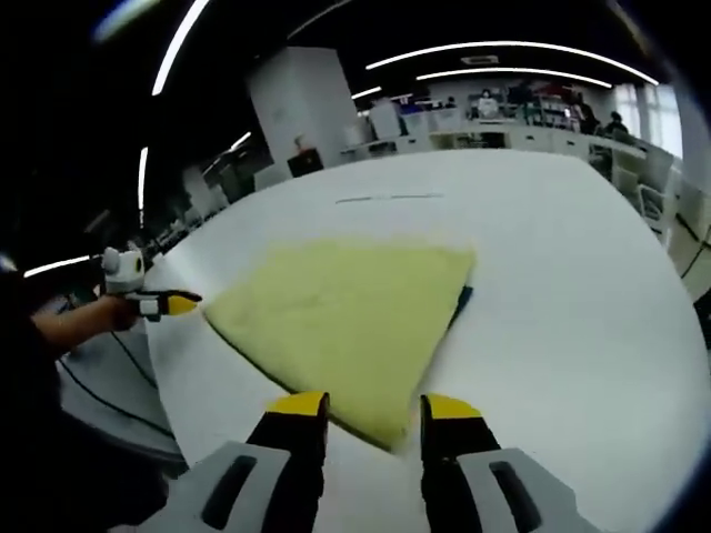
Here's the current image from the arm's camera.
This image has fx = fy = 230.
How far away does the spot at pixel column 492, row 247 sit from the point where this was shot, in centimeters? Number only. Answer: 24.7
What's the range from the camera to the spot at pixel column 181, row 213, in centimeters? Number only. Answer: 356.8
Estimate depth: the spot at pixel column 251, row 213. I need it in centimeters. Number only. Answer: 87.7
